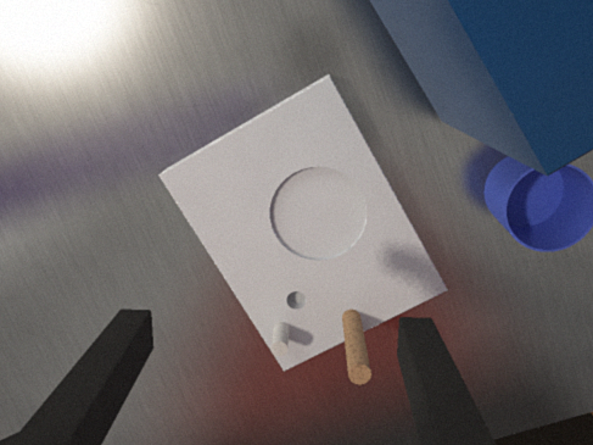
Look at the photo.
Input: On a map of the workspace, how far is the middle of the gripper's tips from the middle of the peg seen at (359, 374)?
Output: 7.6 cm.
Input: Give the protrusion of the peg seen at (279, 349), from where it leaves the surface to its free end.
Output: 2.2 cm.
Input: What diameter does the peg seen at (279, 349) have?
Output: 0.9 cm.
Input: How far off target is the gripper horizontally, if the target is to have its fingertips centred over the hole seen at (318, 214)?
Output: 1.6 cm.
